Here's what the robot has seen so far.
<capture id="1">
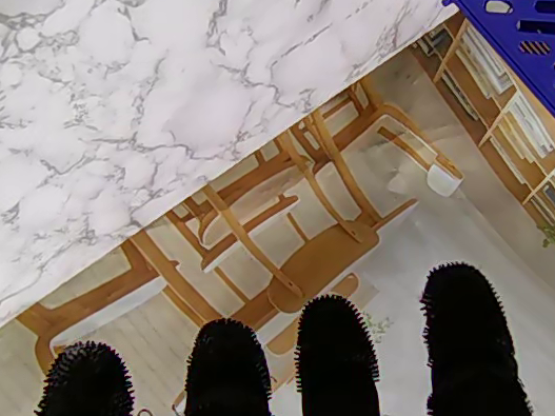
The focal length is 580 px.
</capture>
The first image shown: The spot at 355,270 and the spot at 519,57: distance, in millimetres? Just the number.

330

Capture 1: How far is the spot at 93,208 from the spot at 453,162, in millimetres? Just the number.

574

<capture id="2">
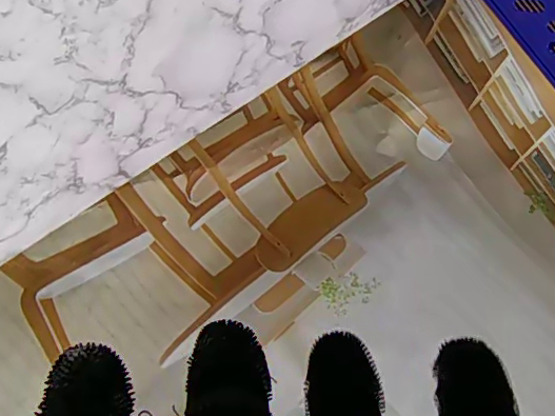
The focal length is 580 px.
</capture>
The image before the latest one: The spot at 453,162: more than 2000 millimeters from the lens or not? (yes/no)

No.

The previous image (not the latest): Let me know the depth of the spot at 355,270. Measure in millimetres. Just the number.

712

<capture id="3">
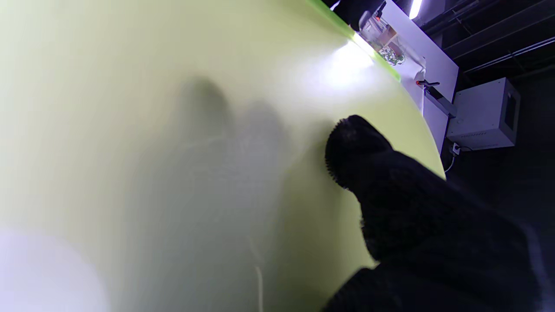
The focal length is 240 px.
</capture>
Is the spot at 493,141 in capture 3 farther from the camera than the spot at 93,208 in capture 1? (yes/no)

Yes.

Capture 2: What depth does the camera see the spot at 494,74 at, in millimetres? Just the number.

800

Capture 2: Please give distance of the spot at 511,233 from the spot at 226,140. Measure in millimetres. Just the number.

410

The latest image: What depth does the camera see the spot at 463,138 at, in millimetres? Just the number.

2222

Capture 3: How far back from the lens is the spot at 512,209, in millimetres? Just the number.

1805

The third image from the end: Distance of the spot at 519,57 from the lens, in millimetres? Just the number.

484

